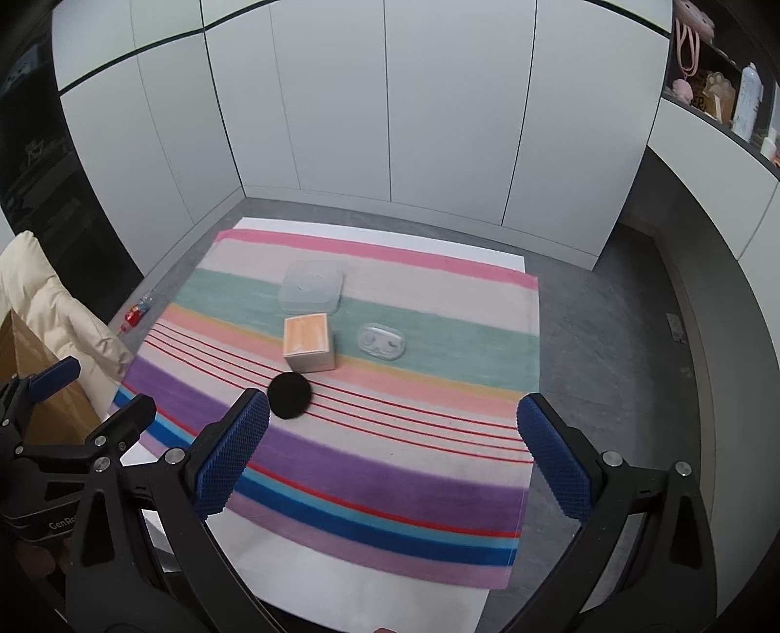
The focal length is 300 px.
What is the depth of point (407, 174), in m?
1.095
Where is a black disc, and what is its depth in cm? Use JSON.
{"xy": [288, 390], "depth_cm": 31.0}
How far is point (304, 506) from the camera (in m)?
0.239
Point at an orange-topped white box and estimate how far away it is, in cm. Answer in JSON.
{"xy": [307, 344], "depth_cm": 30.7}
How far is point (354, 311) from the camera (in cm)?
39.0
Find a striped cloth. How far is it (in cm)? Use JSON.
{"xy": [404, 469], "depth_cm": 26.5}
